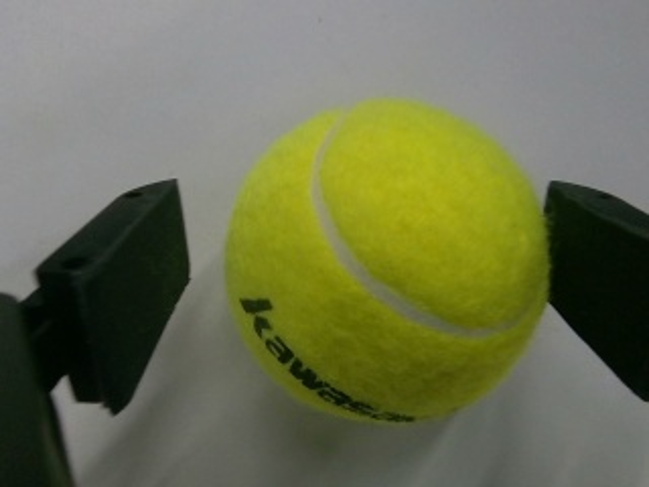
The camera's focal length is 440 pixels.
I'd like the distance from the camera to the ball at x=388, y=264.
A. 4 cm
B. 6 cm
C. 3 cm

B.

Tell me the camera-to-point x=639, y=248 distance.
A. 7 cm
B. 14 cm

A.

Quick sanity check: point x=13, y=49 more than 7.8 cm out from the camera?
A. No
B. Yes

B.

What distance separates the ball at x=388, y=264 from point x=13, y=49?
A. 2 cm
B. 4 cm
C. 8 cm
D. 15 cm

D.

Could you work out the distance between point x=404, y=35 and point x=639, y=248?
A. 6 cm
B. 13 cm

B.

